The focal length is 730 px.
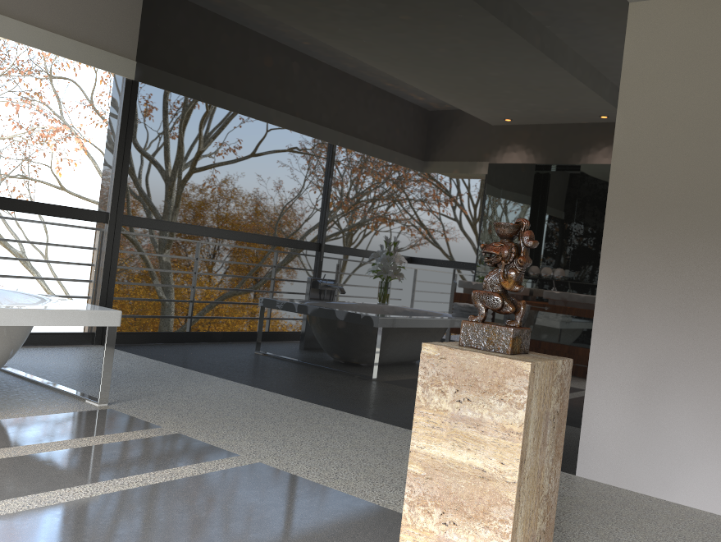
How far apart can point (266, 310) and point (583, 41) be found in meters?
2.56

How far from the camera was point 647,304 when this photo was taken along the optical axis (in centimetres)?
339

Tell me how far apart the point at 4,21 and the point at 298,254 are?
105 inches

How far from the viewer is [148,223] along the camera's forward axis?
5.68 m

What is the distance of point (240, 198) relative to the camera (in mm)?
5079

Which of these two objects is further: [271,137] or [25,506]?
[271,137]

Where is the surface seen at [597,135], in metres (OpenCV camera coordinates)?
(1.17, -0.67, 3.58)

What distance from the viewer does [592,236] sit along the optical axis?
140 inches

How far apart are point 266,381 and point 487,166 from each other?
205cm

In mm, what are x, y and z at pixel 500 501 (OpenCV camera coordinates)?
(357, 585, 1857)

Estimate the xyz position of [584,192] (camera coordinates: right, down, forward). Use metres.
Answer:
(1.11, -0.39, 3.60)

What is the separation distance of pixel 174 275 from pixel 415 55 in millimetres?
2464

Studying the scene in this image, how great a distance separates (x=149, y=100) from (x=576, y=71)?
3510 mm

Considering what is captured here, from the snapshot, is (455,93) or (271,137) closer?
(455,93)

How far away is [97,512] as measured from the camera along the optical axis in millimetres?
2369

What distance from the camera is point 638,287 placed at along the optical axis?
3414mm

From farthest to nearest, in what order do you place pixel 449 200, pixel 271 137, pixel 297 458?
pixel 271 137 > pixel 449 200 > pixel 297 458

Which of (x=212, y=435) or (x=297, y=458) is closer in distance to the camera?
(x=297, y=458)

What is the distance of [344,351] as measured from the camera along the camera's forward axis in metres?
4.44

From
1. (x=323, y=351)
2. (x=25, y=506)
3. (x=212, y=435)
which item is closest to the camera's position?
(x=25, y=506)

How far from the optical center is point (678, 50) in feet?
11.0

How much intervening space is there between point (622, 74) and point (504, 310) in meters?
2.03

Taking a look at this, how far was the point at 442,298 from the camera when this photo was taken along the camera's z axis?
4.05 metres
